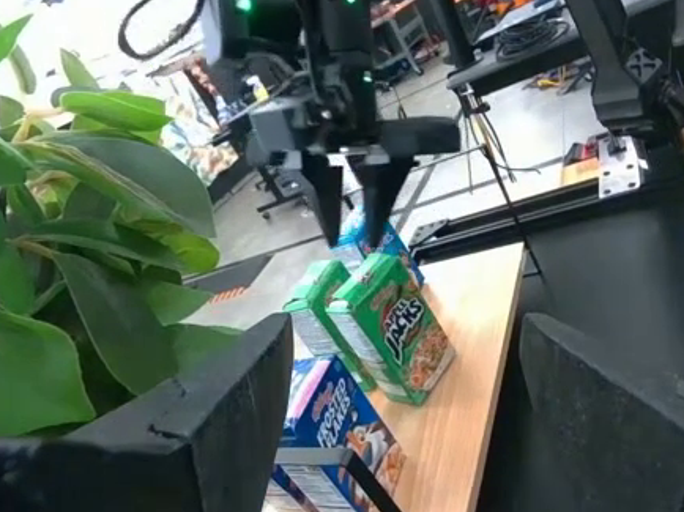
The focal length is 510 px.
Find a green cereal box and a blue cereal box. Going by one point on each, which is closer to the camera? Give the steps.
Green cereal box: at (380, 312), depth ≈ 45.6 cm
Blue cereal box: at (331, 421), depth ≈ 36.4 cm
Compare the depths: 36.4 < 45.6
Closer to the camera: blue cereal box
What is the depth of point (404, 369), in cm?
46.8
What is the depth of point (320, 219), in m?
0.451
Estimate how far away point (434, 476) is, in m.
0.398
